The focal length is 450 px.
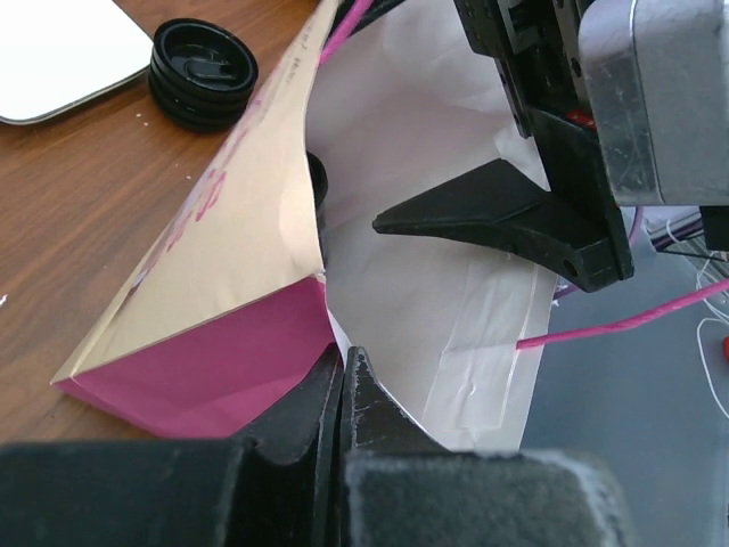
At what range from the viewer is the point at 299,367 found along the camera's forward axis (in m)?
0.16

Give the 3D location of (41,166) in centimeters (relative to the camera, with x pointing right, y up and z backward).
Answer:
(-26.7, 8.9, -35.5)

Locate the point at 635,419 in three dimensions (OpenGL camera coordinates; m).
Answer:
(0.341, -0.185, -0.568)

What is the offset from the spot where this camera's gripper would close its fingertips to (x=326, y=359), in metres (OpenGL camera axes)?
(-0.004, 0.002, 0.025)

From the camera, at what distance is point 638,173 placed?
9.1 cm

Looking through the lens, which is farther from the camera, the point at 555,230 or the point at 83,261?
the point at 83,261

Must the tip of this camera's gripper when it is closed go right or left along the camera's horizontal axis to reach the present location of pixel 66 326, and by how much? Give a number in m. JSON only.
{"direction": "left", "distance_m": 0.217}

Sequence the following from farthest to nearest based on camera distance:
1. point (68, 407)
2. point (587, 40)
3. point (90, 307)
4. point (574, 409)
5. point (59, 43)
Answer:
1. point (574, 409)
2. point (59, 43)
3. point (90, 307)
4. point (68, 407)
5. point (587, 40)

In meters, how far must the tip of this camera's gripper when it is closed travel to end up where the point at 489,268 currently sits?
0.11

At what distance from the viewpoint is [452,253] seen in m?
0.26

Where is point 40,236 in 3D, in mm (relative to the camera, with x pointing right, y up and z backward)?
(-254, 31, -337)

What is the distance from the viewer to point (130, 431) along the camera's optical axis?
318mm

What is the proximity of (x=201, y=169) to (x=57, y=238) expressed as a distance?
13.5 cm

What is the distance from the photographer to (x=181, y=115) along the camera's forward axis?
405 millimetres

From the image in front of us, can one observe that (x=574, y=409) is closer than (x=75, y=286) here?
No

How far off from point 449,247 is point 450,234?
5.2cm

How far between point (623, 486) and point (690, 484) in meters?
0.14

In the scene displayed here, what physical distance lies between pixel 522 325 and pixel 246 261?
133 millimetres

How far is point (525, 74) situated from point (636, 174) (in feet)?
0.32

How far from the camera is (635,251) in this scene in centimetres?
71.9

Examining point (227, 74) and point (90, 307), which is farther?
point (227, 74)

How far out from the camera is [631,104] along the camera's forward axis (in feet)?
0.27

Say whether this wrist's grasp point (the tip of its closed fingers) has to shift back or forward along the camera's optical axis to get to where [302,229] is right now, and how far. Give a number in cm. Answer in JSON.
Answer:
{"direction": "back", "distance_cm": 2.7}

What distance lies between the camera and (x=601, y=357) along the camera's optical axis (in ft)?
1.91

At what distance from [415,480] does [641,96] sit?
0.269 ft

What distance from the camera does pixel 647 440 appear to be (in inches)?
22.20

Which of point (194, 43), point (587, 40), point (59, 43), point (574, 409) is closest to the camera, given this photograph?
point (587, 40)
